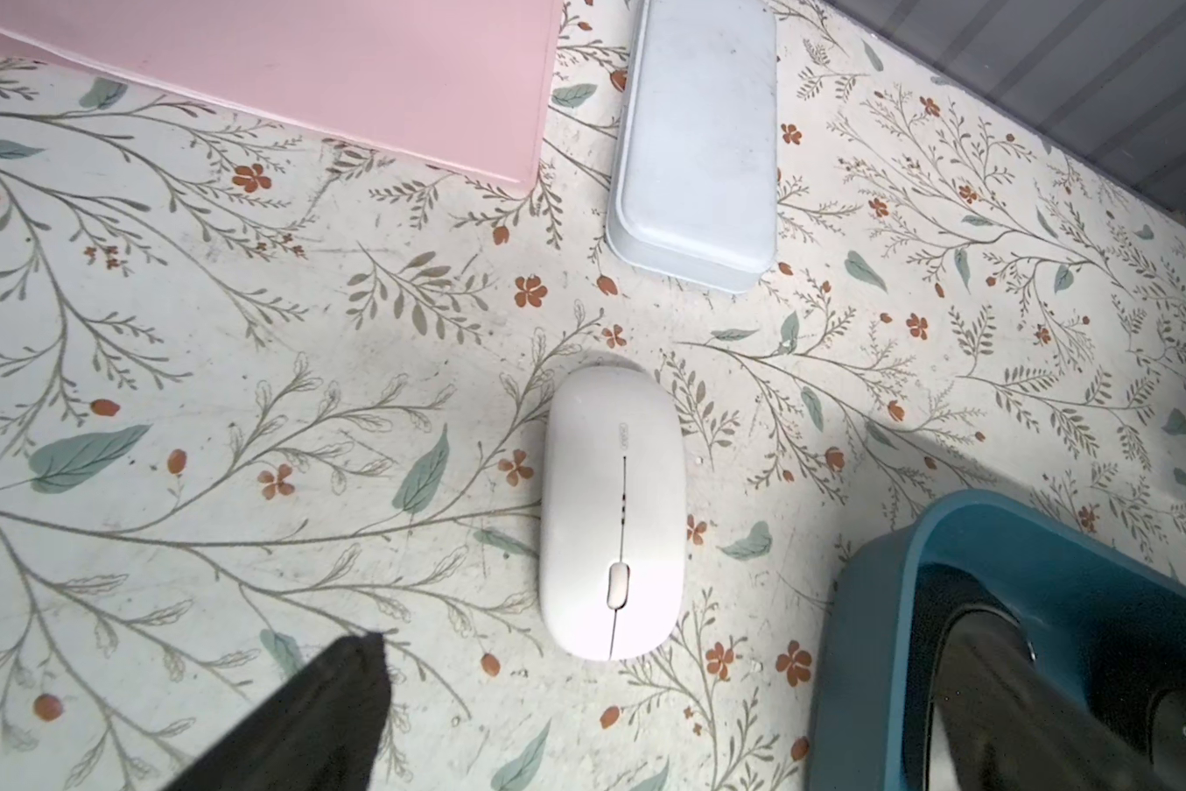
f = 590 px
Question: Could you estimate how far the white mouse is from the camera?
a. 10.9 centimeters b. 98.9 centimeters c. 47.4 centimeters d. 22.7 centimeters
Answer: d

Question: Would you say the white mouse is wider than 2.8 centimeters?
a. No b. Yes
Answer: b

